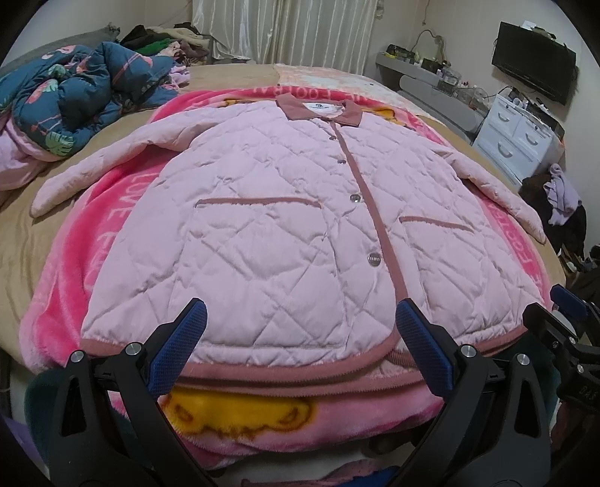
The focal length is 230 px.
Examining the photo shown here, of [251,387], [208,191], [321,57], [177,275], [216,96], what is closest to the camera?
[251,387]

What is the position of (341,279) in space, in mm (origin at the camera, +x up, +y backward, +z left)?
(-37, -205, -37)

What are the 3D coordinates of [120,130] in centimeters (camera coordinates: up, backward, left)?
(34.0, -49.9, 56.1)

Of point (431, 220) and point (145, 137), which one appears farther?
point (145, 137)

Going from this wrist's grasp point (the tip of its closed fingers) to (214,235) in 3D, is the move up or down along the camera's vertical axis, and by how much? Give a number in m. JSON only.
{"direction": "up", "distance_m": 0.038}

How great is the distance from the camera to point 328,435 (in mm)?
164

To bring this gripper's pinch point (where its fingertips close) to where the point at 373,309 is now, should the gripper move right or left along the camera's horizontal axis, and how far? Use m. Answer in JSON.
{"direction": "right", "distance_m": 0.066}

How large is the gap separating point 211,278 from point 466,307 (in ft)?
0.829

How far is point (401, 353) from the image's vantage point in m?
0.174

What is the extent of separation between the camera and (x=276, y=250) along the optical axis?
21.0 centimetres

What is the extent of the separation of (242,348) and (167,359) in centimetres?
10.2

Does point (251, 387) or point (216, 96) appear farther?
point (216, 96)

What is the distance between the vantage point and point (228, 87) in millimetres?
792

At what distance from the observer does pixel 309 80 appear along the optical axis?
0.988 m

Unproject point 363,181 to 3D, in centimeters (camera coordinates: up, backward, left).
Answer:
(8.5, -32.7, -9.5)

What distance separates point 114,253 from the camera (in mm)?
175

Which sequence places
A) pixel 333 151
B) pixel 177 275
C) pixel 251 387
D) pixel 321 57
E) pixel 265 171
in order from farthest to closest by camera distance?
pixel 321 57 → pixel 333 151 → pixel 265 171 → pixel 177 275 → pixel 251 387

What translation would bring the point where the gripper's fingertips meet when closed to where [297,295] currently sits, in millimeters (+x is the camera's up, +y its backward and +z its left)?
(-12, -55, 2)

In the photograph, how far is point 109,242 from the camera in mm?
221

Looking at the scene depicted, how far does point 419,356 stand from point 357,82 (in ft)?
5.011

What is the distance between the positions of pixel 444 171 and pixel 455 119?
1548 mm

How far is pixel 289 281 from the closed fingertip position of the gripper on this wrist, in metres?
0.063

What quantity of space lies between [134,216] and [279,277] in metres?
0.187

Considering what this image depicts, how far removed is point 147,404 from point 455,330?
246 millimetres

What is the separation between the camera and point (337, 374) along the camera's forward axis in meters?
0.159

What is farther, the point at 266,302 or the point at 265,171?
the point at 265,171

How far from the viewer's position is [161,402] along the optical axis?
0.143m
